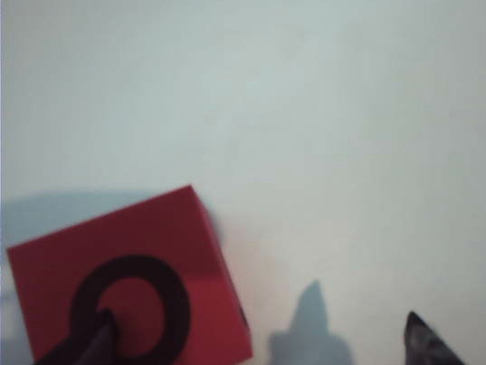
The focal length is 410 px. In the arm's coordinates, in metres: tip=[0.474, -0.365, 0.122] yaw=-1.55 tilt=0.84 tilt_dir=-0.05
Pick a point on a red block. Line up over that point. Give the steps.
Red block: pixel (146, 260)
Where the gripper would land: (258, 318)
Offset right in the picture ≈ -0.031 m
Offset up in the picture ≈ 0.016 m
Picture right, in the arm's axes = (cos(yaw), sin(yaw)) = (cos(-1.55), sin(-1.55)) = (0.021, -1.000)
Picture up, in the arm's axes = (-sin(yaw), cos(yaw)) = (1.000, 0.021)
Move = offset right × picture right + offset up × picture up = -0.031 × (0.021, -1.000) + 0.016 × (1.000, 0.021) = (0.015, 0.031) m
Target = tip + move = (0.474, -0.365) + (0.015, 0.031) = (0.489, -0.334) m
Distance to move = √(0.015² + 0.031²) = 0.034 m
Already lined up (within 0.02 m)? 0.034 ≥ 0.02, so no
